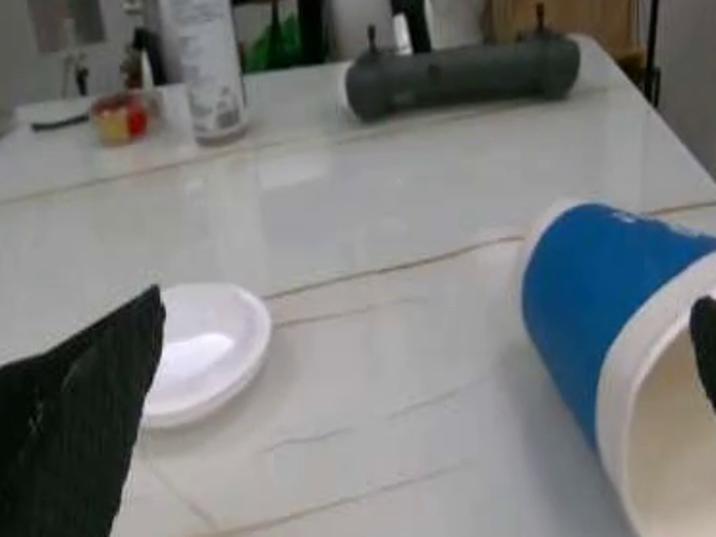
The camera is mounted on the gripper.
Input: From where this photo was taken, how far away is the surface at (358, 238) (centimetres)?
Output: About 43.6 cm from the camera.
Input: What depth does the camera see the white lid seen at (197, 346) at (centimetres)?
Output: The white lid seen at (197, 346) sits about 33.7 cm away.
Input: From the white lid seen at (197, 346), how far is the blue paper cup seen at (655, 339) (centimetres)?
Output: Looks like 22.8 cm.
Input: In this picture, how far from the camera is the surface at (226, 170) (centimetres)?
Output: The surface at (226, 170) sits about 55.8 cm away.
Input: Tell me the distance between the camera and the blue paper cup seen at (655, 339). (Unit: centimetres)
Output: Somewhere near 20.5 cm.
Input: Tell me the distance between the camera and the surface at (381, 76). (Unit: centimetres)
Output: Its depth is about 59.0 cm.
